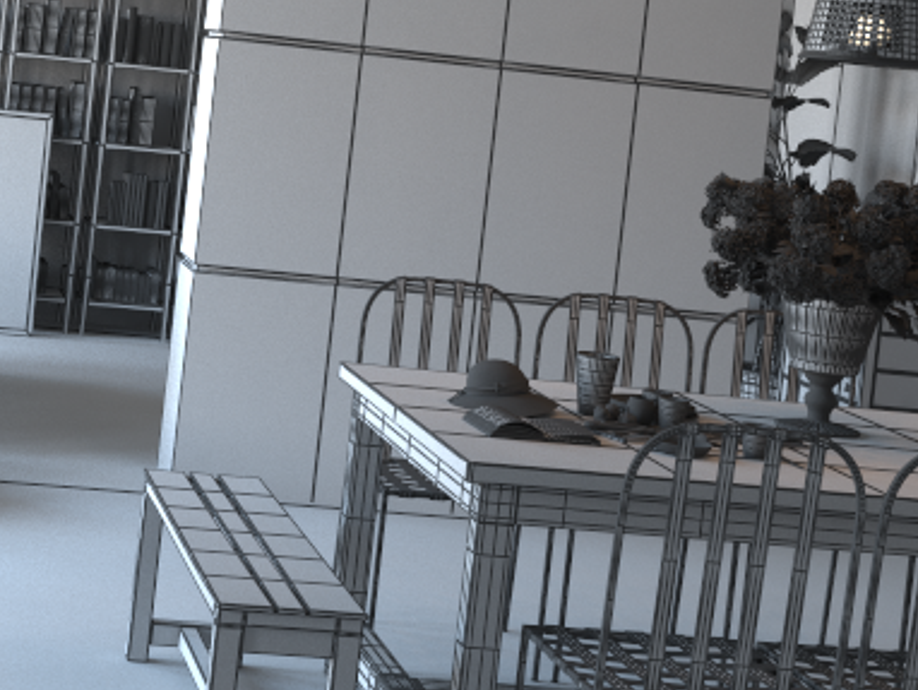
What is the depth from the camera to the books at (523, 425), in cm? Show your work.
Edge pixels: (464, 419), (591, 429)
Physical span across the line of sight ≈ 27.9 cm
Apparent span = √((591 - 464)² + (429 - 419)²) = 127 px
Focal length ≈ 2130 px
Depth = focal length × physical span / apparent span = 2130 × 27.9 / 127 = 467.9 cm
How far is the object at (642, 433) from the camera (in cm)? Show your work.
Edge pixels: (552, 427), (727, 432)
Physical span across the line of sight ≈ 39.7 cm
Apparent span = √((727 - 552)² + (432 - 427)²) = 175 px
Depth = focal length × physical span / apparent span = 2130 × 39.7 / 175 = 483.2 cm
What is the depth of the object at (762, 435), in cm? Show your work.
Edge pixels: (736, 438), (806, 438)
Physical span across the line of sight ≈ 16.5 cm
Apparent span = 806 - 736 = 70 px
Depth = focal length × physical span / apparent span = 2130 × 16.5 / 70 = 502.1 cm
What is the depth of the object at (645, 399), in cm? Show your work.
Edge pixels: (604, 407), (697, 410)
Physical span across the line of sight ≈ 22.4 cm
Apparent span = √((697 - 604)² + (410 - 407)²) = 93 px
Depth = focal length × physical span / apparent span = 2130 × 22.4 / 93 = 513.0 cm
